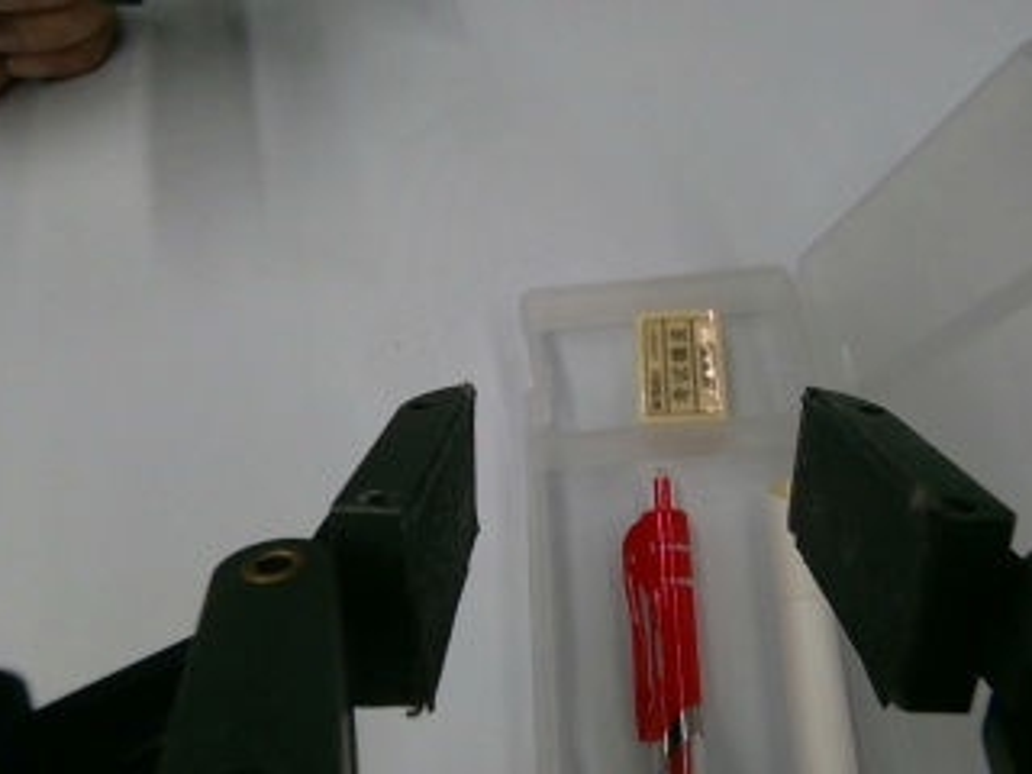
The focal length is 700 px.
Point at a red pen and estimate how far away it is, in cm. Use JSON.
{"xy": [659, 591], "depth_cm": 15.8}
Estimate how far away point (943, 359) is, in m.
0.137
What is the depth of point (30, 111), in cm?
26.8
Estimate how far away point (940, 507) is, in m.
0.068
